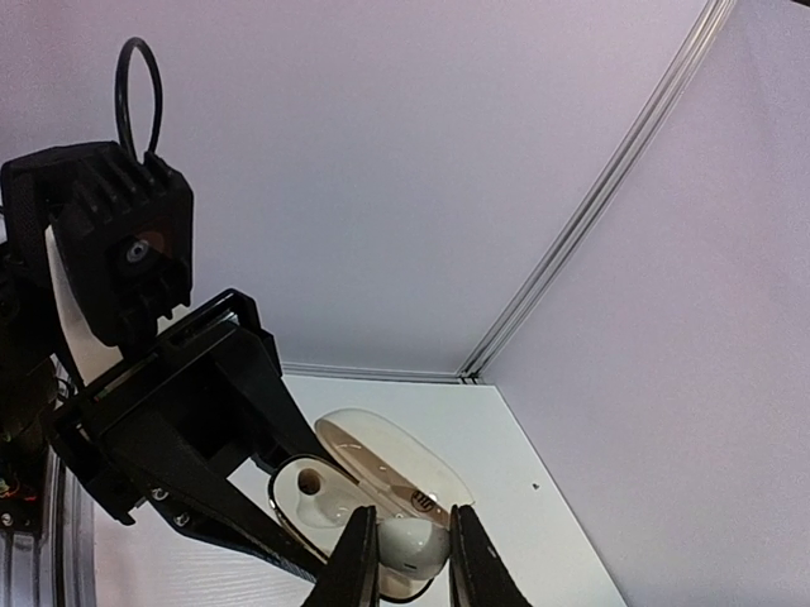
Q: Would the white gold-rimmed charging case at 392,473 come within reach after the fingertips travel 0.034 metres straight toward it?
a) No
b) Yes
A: b) Yes
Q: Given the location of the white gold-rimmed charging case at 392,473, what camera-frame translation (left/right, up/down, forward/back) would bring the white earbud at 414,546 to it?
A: left: 0.005 metres / up: 0.005 metres / forward: 0.030 metres
